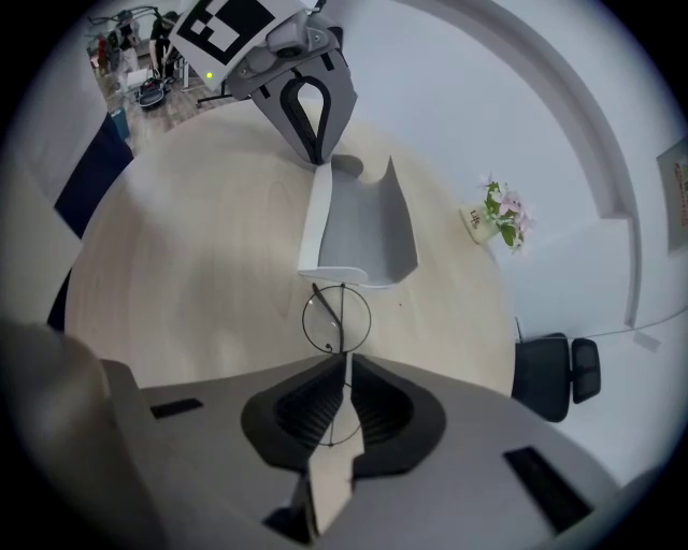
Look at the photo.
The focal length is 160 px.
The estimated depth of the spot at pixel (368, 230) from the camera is 186 mm.
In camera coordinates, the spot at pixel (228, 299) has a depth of 104 mm.
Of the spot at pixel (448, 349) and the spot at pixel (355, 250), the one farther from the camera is the spot at pixel (448, 349).
